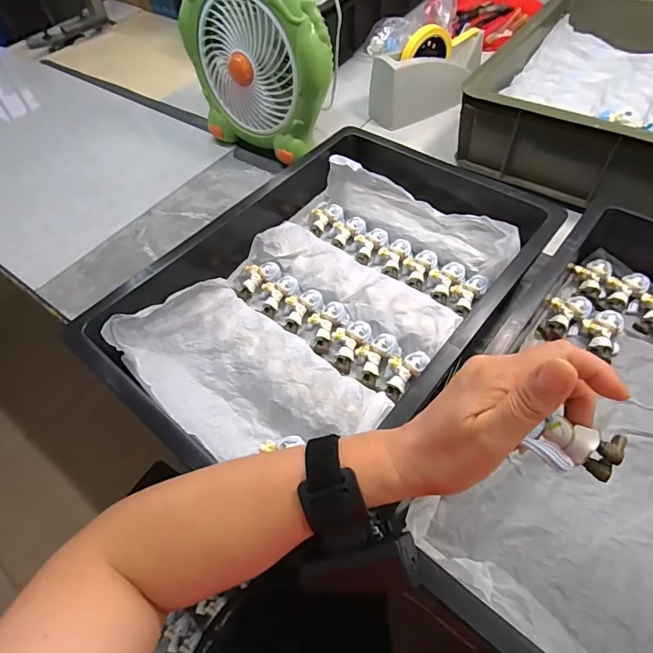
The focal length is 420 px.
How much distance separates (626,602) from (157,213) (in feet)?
2.213

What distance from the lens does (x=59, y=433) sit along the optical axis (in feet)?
4.700

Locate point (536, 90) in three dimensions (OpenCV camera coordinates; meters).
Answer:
(0.314, -0.353, 0.634)

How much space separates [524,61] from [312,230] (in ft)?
1.446

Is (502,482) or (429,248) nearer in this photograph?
(502,482)

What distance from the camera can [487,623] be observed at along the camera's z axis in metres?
0.249

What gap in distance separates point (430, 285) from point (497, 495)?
238 mm

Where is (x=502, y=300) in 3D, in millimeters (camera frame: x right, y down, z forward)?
(162, -24, 391)

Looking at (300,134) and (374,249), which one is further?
(300,134)

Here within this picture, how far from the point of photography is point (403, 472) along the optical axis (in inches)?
9.14

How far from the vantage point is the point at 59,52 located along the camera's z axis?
950 mm

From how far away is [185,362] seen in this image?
44.3cm

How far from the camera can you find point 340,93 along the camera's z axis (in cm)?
76.7

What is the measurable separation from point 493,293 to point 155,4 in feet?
3.753

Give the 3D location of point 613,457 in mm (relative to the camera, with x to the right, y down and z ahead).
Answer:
(152, 70, 225)

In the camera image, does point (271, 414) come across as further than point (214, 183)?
No

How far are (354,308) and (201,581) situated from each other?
0.991 feet

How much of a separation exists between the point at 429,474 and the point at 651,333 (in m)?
0.376

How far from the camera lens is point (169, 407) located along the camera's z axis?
40.9 cm

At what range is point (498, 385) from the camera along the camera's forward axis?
217mm

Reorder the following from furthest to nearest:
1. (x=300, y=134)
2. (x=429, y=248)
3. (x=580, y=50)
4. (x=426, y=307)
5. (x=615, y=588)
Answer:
(x=580, y=50) → (x=300, y=134) → (x=429, y=248) → (x=426, y=307) → (x=615, y=588)

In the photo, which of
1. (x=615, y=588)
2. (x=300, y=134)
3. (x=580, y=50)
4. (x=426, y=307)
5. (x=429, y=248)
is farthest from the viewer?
(x=580, y=50)

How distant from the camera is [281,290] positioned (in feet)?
1.589
